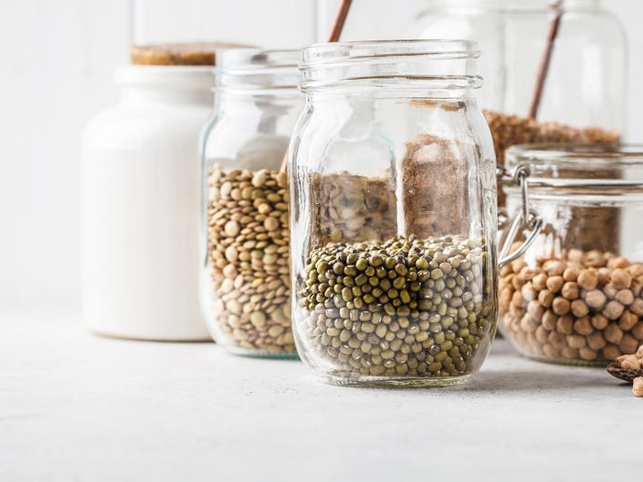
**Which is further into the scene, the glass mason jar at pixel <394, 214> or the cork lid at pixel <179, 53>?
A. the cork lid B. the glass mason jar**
A. the cork lid

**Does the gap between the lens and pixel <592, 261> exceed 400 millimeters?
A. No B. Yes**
B. Yes

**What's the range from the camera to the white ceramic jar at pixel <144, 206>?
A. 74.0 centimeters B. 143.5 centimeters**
A. 74.0 centimeters

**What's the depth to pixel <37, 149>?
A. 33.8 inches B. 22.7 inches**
A. 33.8 inches

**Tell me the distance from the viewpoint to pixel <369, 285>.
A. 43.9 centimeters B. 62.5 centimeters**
B. 62.5 centimeters

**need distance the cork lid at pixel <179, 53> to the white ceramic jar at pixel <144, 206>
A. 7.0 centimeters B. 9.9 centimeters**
A. 7.0 centimeters

